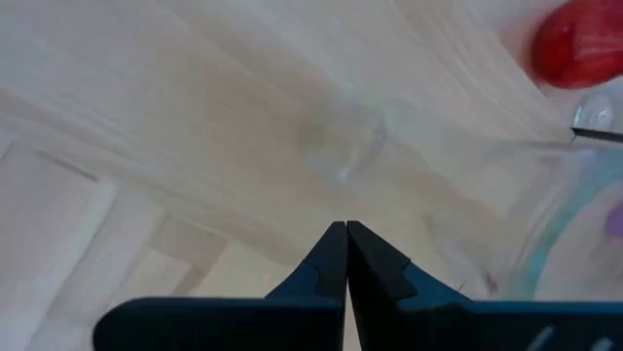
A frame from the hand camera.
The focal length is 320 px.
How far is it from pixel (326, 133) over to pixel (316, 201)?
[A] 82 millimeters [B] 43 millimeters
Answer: [B]
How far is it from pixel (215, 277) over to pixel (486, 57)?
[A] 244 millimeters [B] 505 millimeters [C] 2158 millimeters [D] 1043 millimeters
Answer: [A]
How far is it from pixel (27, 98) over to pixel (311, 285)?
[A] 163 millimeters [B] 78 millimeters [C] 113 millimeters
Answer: [A]
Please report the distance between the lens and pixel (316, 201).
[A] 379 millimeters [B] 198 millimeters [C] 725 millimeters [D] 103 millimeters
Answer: [B]
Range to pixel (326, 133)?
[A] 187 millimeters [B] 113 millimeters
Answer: [A]
